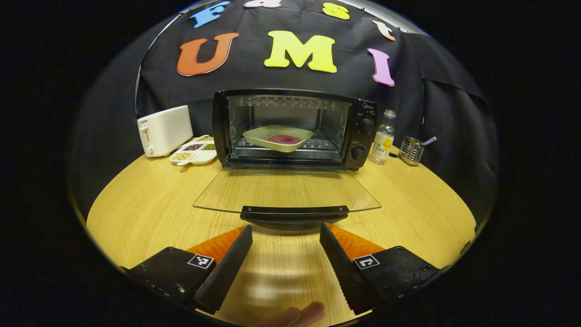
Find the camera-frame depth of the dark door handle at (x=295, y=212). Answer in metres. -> 0.176 metres
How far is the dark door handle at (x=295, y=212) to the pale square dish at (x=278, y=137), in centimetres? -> 23.7 centimetres
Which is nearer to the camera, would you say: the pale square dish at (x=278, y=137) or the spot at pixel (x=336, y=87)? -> The pale square dish at (x=278, y=137)
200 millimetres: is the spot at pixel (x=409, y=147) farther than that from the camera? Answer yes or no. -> Yes
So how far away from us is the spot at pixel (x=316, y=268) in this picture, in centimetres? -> 13.8 centimetres
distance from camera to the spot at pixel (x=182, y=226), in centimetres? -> 17.0 centimetres
